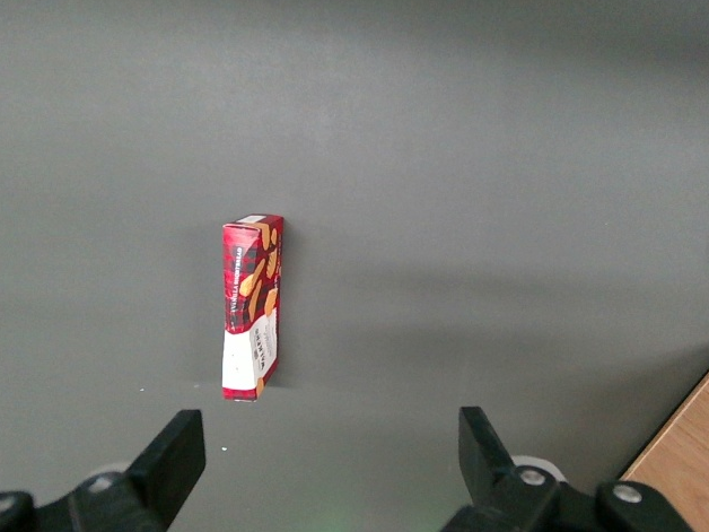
Q: How far do you reckon the counter near x=504, y=164 is from the surface at x=309, y=343?
A: Somewhere around 331 millimetres.
Q: Is the camera closer to the surface at x=335, y=33 than to the surface at x=102, y=462? Answer yes or no.
A: Yes.
Q: Tell me the distance from the viewpoint to the counter near x=504, y=164.
A: Looks like 517 millimetres.
Q: Estimate the distance between the camera and the surface at x=50, y=397.
A: Depth: 602 millimetres.
Q: Depth-wise, which is further back, the surface at x=576, y=133 or the surface at x=321, y=377?
A: The surface at x=321, y=377.
Q: is the snack box near x=252, y=305 closer than 800 millimetres to the camera
Answer yes or no.
A: Yes.
Q: Report the depth value at the surface at x=309, y=343.
A: 579 millimetres, roughly.
